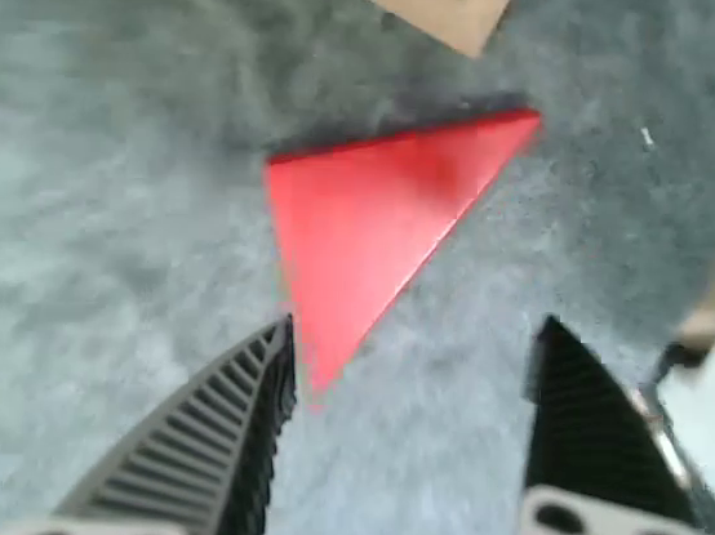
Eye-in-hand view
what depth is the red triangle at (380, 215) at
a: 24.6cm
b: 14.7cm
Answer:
b
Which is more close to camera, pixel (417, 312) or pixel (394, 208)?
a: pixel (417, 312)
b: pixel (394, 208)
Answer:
b
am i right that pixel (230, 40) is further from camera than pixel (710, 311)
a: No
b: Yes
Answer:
a
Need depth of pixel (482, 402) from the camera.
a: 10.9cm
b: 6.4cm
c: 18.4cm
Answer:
c
